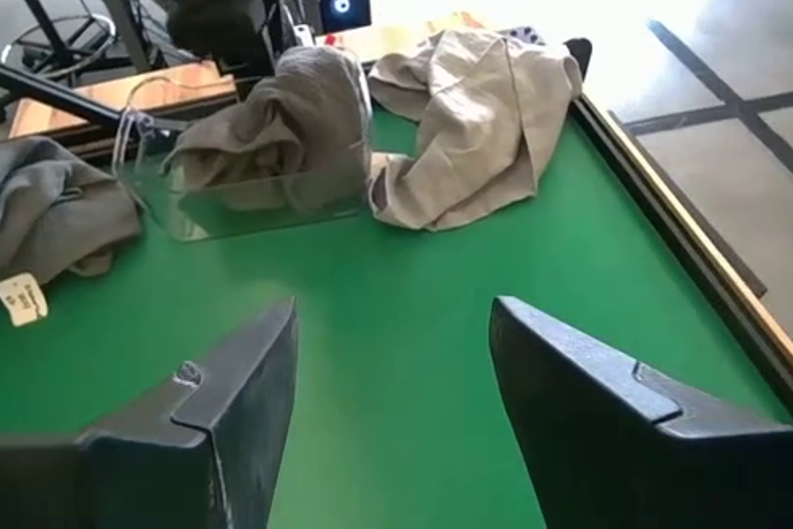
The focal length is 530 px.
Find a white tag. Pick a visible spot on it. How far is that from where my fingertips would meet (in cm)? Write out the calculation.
Where the fingertips would meet: pixel (408, 328), depth ≈ 10.9 cm
White tag: pixel (20, 292), depth ≈ 53.7 cm
Forward = object depth - fingertip depth = 53.7 - 10.9 = 42.8 cm
Right of the fingertips ≈ -35.7 cm
Down from the fingertips ≈ 3.7 cm
Total distance = √(forward² + right² + down²) = √(42.8² + (-35.7)² + 3.7²) = 55.9 cm
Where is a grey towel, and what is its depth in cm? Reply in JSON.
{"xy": [26, 212], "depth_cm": 53.0}
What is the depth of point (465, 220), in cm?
56.1
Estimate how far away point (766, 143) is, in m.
1.787
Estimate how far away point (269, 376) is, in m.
0.077
